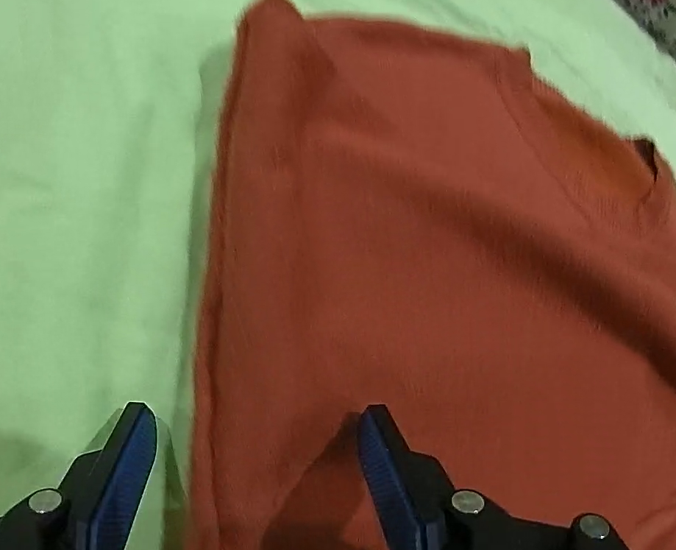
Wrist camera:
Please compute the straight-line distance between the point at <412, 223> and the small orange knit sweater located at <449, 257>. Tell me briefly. About 0.019 metres.
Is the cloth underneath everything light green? Yes, the cloth underneath is light green.
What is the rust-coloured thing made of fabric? It is a folded garment that looks like a sweater.
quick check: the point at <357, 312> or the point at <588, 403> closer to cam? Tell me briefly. The point at <357, 312> is closer.
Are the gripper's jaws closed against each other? No, they're apart.
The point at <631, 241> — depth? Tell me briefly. 0.243 metres from the camera.
